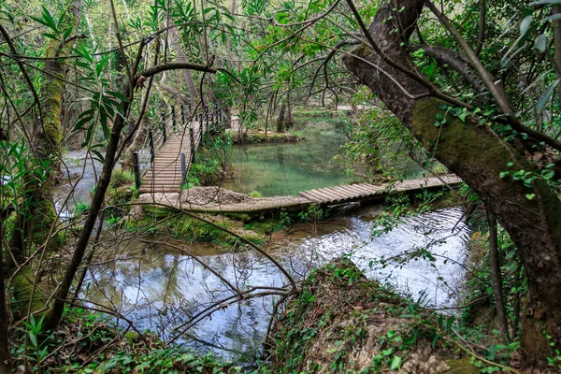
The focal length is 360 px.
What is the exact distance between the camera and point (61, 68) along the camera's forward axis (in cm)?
419

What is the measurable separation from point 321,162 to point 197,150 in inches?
207

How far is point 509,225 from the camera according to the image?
1.72 meters

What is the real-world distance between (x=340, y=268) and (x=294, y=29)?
88.4 inches

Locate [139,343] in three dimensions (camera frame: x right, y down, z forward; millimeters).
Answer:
(-1285, 1430, 3283)

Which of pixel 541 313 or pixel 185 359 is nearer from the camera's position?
pixel 541 313

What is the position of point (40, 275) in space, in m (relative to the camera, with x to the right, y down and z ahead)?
(-1.60, 0.59, 2.39)

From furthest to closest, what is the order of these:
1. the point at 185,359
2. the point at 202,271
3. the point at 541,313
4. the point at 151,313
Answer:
the point at 202,271 → the point at 151,313 → the point at 185,359 → the point at 541,313

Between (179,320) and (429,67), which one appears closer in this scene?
(429,67)

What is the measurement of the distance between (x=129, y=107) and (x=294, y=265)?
422 cm

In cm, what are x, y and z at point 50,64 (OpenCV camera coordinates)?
(-256, -137, 400)

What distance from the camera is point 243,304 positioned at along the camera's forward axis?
4824mm

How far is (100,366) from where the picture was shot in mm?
2475

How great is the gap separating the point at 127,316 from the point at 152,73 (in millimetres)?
3547

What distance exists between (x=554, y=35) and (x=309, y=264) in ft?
11.9

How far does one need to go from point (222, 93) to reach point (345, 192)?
19.0 ft

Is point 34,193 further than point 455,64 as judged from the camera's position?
Yes

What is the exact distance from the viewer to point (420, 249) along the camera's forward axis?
328cm

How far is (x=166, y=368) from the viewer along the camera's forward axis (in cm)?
249

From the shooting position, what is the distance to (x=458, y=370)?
71.9 inches

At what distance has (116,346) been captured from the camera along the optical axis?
2992 mm

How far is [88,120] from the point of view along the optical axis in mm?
1623

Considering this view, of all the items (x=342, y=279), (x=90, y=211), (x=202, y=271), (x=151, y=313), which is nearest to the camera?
(x=90, y=211)
